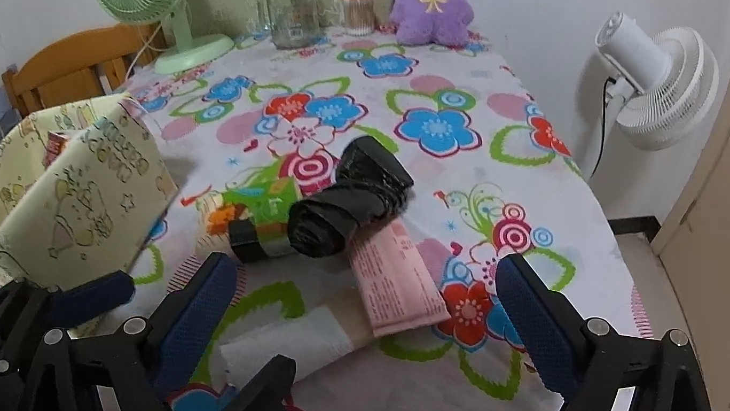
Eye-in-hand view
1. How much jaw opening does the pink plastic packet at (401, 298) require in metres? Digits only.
0.038
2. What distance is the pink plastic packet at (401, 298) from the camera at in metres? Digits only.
0.158
